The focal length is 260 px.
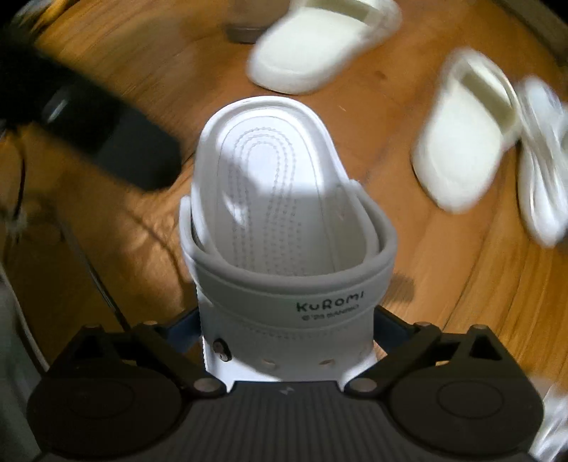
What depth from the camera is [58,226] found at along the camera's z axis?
198 millimetres

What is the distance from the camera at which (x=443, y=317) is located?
0.202m

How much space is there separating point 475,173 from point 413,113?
0.092 metres

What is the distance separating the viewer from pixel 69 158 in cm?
20.9

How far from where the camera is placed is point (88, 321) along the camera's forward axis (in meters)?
0.187

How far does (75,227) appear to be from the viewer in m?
0.199

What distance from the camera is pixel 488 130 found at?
20.9 cm

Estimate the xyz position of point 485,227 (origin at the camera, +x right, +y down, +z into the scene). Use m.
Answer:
(0.208, -0.020, 0.218)

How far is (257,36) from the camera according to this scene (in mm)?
236

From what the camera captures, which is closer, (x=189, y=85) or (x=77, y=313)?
(x=77, y=313)

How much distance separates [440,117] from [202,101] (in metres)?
0.238

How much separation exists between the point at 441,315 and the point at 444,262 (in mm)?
48

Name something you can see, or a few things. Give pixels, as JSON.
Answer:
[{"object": "white clog", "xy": [539, 171]}]

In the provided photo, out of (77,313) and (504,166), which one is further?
(504,166)

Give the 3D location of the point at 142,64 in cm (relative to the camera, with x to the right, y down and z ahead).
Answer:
(-17.6, -22.3, 23.2)

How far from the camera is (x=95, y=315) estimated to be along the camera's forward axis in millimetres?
188

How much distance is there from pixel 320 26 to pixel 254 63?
0.092m
